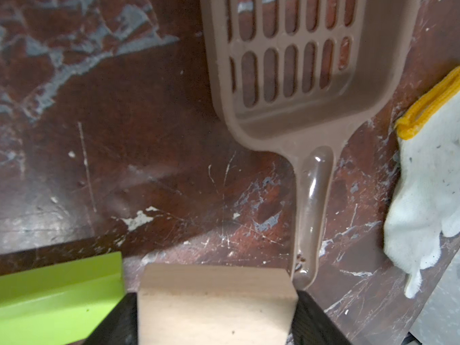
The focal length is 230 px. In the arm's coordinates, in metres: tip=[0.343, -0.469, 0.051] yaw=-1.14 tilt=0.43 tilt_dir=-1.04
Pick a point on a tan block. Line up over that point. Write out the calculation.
Tan block: at (210, 289)
Spot straight below the gripper: (216, 303)
Error right in the image ≈ -0.004 m
Error up in the image ≈ 0.014 m
Image right, in the arm's axes = (cos(yaw), sin(yaw)) = (cos(-1.14), sin(-1.14)) = (0.418, -0.909)
Image up, in the arm's axes = (-sin(yaw), cos(yaw)) = (0.909, 0.418)
Move = error right × image right + error up × image up = -0.004 × (0.418, -0.909) + 0.014 × (0.909, 0.418) = (0.011, 0.009) m
Goal = tip + move = (0.343, -0.469) + (0.011, 0.009) = (0.354, -0.460) m
Distance to move = √(0.011² + 0.009²) = 0.014 m
Lined up already (within 0.02 m)? 0.014 < 0.02, so yes
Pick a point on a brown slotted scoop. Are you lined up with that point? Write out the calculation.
Brown slotted scoop: at (298, 77)
Spot straight below the gripper: (216, 303)
Error right in the image ≈ 0.056 m
Error up in the image ≈ 0.080 m
Image right, in the arm's axes = (cos(yaw), sin(yaw)) = (cos(-1.14), sin(-1.14)) = (0.418, -0.909)
Image up, in the arm's axes = (-sin(yaw), cos(yaw)) = (0.909, 0.418)
Move = error right × image right + error up × image up = 0.056 × (0.418, -0.909) + 0.080 × (0.909, 0.418) = (0.096, -0.017) m
Goal = tip + move = (0.343, -0.469) + (0.096, -0.017) = (0.439, -0.486) m
Distance to move = √(0.096² + (-0.017)²) = 0.097 m
Lined up (within 0.02 m)? 0.097 ≥ 0.02, so no
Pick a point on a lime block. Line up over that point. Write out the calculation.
Lime block: at (26, 310)
Spot straight below the gripper: (216, 303)
Error right in the image ≈ -0.068 m
Error up in the image ≈ 0.008 m (measured in the arm's xy plane; from this camera angle, the point appears below the landing spot)
Image right, in the arm's axes = (cos(yaw), sin(yaw)) = (cos(-1.14), sin(-1.14)) = (0.418, -0.909)
Image up, in the arm's axes = (-sin(yaw), cos(yaw)) = (0.909, 0.418)
Move = error right × image right + error up × image up = -0.068 × (0.418, -0.909) + 0.008 × (0.909, 0.418) = (-0.021, 0.065) m
Goal = tip + move = (0.343, -0.469) + (-0.021, 0.065) = (0.322, -0.404) m
Distance to move = √((-0.021)² + 0.065²) = 0.068 m
Lined up already (within 0.02 m)? 0.068 ≥ 0.02, so no
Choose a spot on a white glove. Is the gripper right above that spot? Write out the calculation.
White glove: at (443, 168)
Spot straight below the gripper: (216, 303)
Error right in the image ≈ 0.200 m
Error up in the image ≈ 0.015 m
Image right, in the arm's axes = (cos(yaw), sin(yaw)) = (cos(-1.14), sin(-1.14)) = (0.418, -0.909)
Image up, in the arm's axes = (-sin(yaw), cos(yaw)) = (0.909, 0.418)
Move = error right × image right + error up × image up = 0.200 × (0.418, -0.909) + 0.015 × (0.909, 0.418) = (0.097, -0.176) m
Goal = tip + move = (0.343, -0.469) + (0.097, -0.176) = (0.440, -0.645) m
Distance to move = √(0.097² + (-0.176)²) = 0.201 m
Lined up (within 0.02 m)? 0.201 ≥ 0.02, so no
